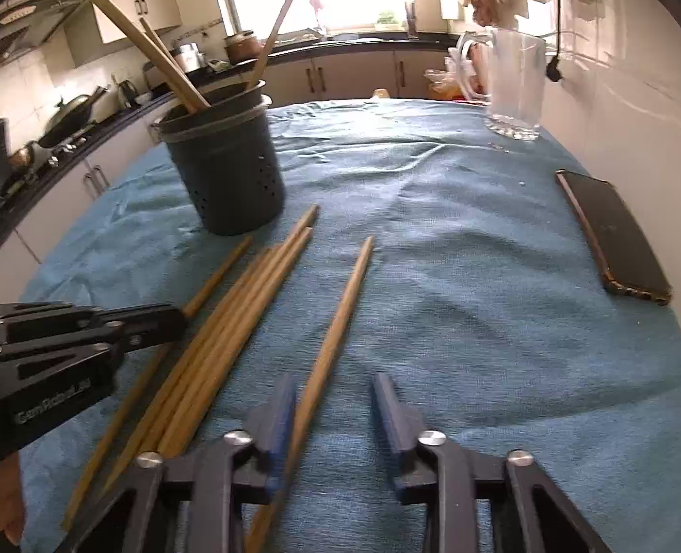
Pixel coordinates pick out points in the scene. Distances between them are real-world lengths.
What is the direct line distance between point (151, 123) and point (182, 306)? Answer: 1403 mm
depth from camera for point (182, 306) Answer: 172 mm
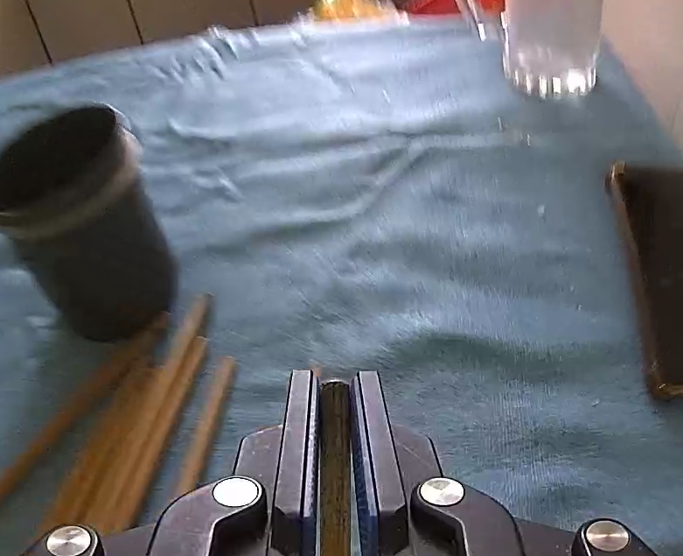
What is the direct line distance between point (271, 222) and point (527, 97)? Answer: 221 mm
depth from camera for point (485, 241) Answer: 288 mm
